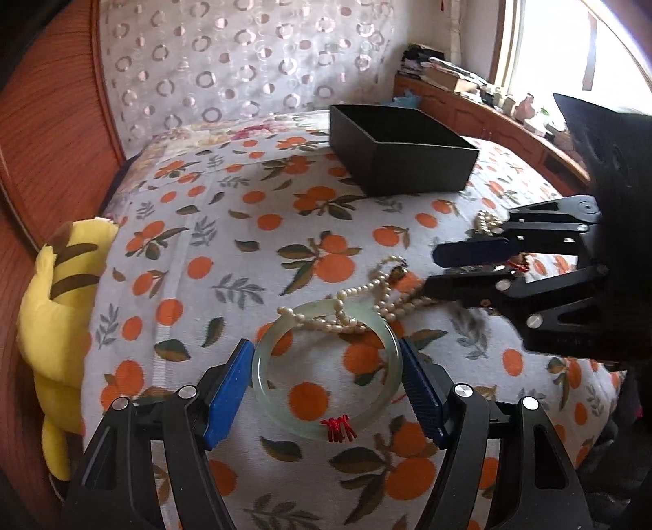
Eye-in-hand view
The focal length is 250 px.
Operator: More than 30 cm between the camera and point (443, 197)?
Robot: No
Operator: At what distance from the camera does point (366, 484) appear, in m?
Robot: 0.090 m
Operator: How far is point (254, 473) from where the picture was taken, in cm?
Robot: 9.1 cm
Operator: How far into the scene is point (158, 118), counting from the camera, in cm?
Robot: 134.2 cm
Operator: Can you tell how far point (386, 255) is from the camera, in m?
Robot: 0.179 m
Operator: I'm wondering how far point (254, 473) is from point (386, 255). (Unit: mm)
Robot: 163 mm
